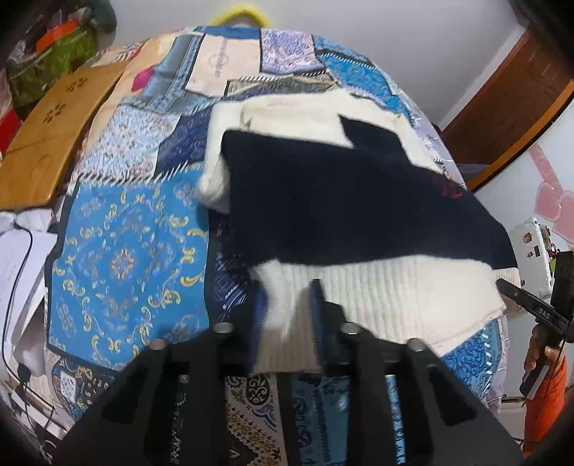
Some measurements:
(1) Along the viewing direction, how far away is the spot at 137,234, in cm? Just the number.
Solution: 17.7
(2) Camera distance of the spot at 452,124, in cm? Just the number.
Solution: 162.3
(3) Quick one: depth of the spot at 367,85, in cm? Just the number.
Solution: 51.1
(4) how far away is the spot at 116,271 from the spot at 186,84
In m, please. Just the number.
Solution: 0.391
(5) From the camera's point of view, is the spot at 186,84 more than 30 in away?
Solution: no
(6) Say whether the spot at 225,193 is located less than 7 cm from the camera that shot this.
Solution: no
